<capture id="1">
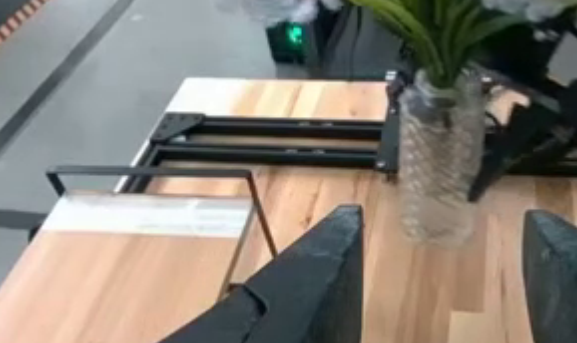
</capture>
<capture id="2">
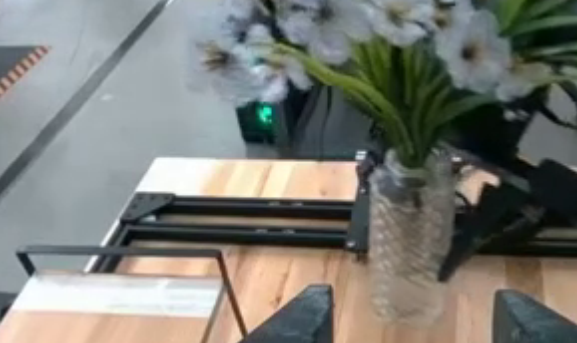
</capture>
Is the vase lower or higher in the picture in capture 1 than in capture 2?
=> higher
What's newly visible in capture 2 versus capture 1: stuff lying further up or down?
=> up
